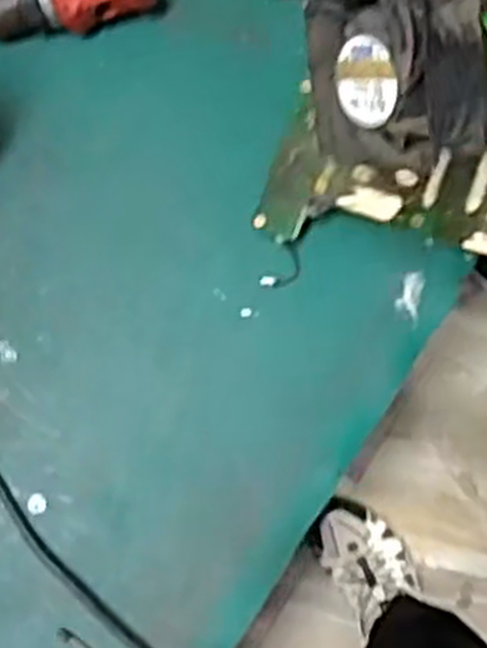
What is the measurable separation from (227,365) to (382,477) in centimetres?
77.3

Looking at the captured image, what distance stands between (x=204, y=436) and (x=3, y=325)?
6.50 inches

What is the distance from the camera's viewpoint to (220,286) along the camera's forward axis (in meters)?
0.663

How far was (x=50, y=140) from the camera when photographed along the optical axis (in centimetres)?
67.7

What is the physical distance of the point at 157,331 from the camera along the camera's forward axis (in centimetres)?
65.8

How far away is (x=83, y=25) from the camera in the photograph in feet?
2.159

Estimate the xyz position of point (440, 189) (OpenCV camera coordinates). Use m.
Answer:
(0.129, -0.090, 0.645)

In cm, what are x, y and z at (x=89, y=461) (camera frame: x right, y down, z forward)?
(-10.8, 9.5, 65.4)

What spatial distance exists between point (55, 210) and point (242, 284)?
0.145 meters

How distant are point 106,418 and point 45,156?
0.640 ft

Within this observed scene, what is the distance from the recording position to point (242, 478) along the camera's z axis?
0.657 meters

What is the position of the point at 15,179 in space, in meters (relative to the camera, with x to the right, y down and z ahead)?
(-0.166, -0.105, 0.673)

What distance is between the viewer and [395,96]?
44.3 cm

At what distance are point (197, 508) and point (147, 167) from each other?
0.241 m

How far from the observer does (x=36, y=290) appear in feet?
2.191

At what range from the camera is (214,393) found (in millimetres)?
654

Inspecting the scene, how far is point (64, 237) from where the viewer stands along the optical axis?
66.9 cm

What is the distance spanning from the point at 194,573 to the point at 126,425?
0.363 ft
